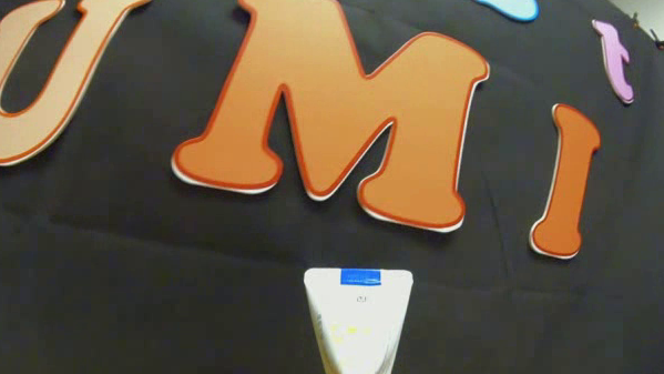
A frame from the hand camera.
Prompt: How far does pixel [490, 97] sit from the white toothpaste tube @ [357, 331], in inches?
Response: It comes to 20.7 in.

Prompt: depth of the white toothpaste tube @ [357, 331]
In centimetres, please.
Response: It's roughly 13.1 cm from the lens.

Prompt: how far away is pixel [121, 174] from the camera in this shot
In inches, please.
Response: I'd say 14.3 in.

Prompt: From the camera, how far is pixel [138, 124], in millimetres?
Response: Maybe 372 mm.

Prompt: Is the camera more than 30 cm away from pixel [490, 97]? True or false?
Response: True

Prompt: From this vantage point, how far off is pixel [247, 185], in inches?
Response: Approximately 16.0 in.

